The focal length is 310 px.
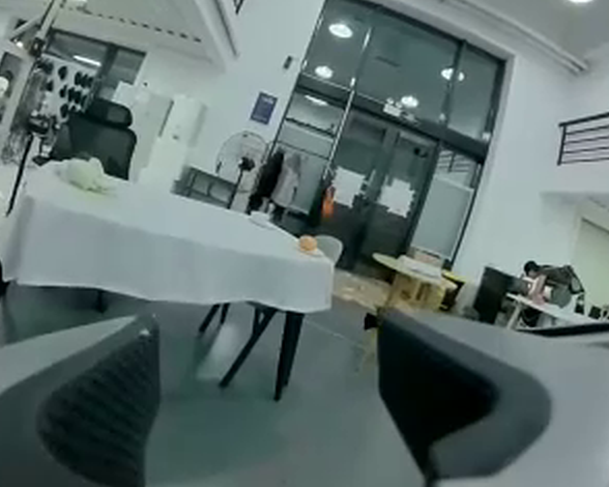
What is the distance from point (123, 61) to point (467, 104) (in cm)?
600.3

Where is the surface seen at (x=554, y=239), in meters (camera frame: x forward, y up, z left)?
(4.887, -0.135, -4.386)

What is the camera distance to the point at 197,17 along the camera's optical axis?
2.607 metres

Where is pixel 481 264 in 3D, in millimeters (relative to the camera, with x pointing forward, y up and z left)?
(4812, -419, -2818)

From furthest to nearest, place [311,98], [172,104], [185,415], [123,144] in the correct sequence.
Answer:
[311,98], [172,104], [123,144], [185,415]

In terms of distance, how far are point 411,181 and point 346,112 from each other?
150.7 cm

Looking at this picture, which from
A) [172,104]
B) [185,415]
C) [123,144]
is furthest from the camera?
[172,104]

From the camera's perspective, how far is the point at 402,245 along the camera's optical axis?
501.1 centimetres

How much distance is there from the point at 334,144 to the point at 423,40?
252.5 centimetres

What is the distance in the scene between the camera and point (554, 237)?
488.0 cm

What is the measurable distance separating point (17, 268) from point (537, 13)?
6.731 m

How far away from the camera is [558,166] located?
467.5cm

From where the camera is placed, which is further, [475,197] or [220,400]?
[475,197]

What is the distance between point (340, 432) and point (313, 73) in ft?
15.076

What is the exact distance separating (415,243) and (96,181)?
4855 mm

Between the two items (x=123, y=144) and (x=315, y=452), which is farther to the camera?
(x=123, y=144)

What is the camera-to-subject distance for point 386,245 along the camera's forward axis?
4.972 m

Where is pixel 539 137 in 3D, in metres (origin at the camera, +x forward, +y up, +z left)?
(4.584, 1.593, -4.121)

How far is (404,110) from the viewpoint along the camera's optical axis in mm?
4628

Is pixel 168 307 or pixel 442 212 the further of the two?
pixel 442 212

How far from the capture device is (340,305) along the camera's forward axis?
3.267m

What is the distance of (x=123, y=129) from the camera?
177.5 centimetres

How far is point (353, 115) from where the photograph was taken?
4571mm
